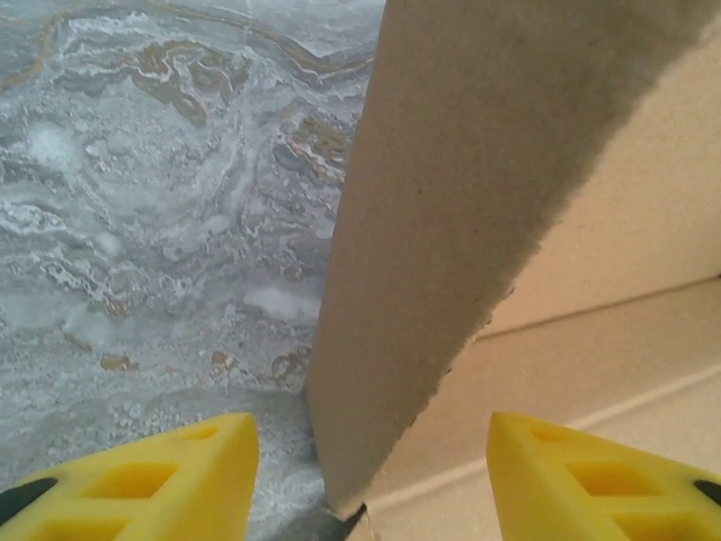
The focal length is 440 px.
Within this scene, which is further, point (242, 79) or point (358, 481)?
point (242, 79)

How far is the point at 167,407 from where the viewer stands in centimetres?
15.2

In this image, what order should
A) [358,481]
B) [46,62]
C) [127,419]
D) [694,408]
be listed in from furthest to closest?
[694,408], [46,62], [127,419], [358,481]

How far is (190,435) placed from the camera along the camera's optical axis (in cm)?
7.8

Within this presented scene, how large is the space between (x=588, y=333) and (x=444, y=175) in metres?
0.18

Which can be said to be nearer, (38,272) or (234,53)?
(38,272)

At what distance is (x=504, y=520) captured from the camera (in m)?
0.08

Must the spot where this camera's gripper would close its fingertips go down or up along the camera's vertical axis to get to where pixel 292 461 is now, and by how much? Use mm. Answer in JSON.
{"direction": "down", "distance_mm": 34}

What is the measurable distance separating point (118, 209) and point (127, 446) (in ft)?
0.41

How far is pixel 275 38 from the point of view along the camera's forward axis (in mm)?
231

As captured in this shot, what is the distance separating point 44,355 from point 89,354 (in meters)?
0.01

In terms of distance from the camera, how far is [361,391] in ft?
0.37

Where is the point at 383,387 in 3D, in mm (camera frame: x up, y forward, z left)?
(-26, 99, -4)

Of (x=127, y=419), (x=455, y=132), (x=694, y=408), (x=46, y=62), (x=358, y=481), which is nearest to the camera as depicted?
(x=455, y=132)

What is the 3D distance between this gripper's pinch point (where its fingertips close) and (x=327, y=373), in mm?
47

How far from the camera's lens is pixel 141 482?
0.235 feet

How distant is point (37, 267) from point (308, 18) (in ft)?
0.61

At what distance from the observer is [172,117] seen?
0.635 feet

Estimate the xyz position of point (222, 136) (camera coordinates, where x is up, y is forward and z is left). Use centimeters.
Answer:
(6.0, 19.8, 6.5)

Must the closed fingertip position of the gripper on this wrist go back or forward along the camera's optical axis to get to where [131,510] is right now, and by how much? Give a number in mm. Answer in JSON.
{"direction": "back", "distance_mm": 36}

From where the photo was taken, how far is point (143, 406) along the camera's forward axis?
14.9 centimetres

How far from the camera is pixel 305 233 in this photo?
0.20m

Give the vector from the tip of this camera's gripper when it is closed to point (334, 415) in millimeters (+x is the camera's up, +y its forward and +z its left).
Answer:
(-9, 43, 11)

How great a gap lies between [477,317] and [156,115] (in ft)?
0.59

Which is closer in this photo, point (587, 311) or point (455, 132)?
point (455, 132)

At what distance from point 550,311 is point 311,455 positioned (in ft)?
0.42

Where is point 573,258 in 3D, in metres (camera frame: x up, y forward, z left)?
(0.005, 0.186, -0.088)
